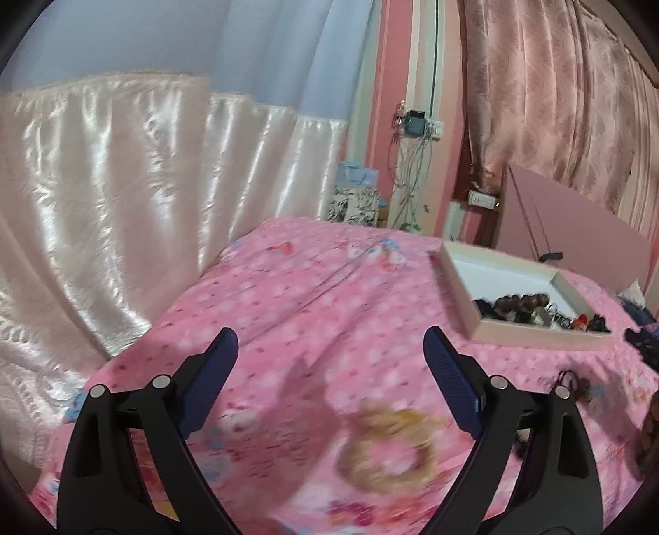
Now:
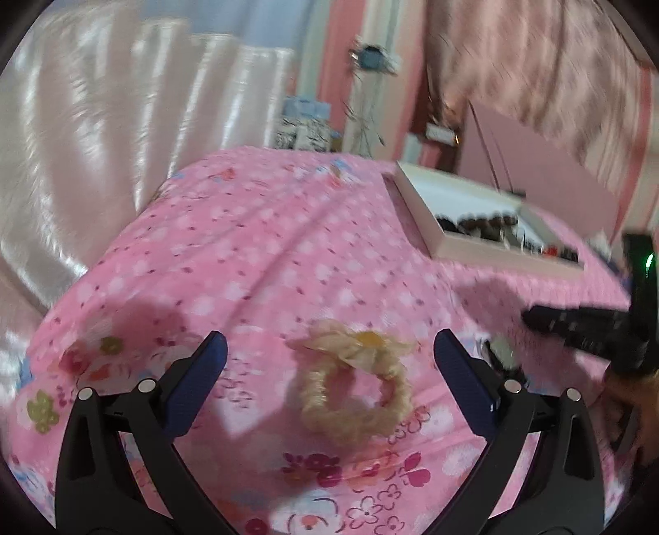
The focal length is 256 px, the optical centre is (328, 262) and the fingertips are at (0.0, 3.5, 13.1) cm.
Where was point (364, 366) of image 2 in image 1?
[403, 438]
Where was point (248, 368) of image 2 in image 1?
[308, 435]
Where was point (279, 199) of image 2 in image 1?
[336, 284]
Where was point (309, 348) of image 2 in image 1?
[359, 423]
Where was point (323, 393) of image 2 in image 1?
[368, 458]
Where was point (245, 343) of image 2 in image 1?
[307, 415]
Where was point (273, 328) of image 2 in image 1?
[331, 403]
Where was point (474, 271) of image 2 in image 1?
[506, 352]
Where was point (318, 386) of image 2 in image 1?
[365, 452]
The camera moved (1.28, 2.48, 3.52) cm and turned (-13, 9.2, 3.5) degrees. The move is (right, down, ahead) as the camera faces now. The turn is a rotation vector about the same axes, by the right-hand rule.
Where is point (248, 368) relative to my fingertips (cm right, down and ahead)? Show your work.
In image 1: (308, 435)
Lens distortion: too large to triangulate
Depth ≈ 12.1 cm
Right of the camera ≈ -4.2 cm
Down from the camera ≈ 5.6 cm
Offset = (right, down, depth) - fingertips = (-4.2, 5.6, 12.1) - (0.0, 3.5, 13.1) = (-4.2, 2.1, -1.0) cm
Would the fingertips close on that exact spot? maybe
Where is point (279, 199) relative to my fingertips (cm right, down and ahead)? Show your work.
In image 1: (336, 284)
Lens distortion: too large to triangulate
Depth ≈ 28.8 cm
Right of the camera ≈ -5.7 cm
Down from the camera ≈ -7.4 cm
Offset = (right, down, depth) - fingertips = (-5.7, -7.4, 28.8) - (0.0, 3.5, 13.1) = (-5.7, -10.9, 15.7) cm
Would the fingertips close on that exact spot? no
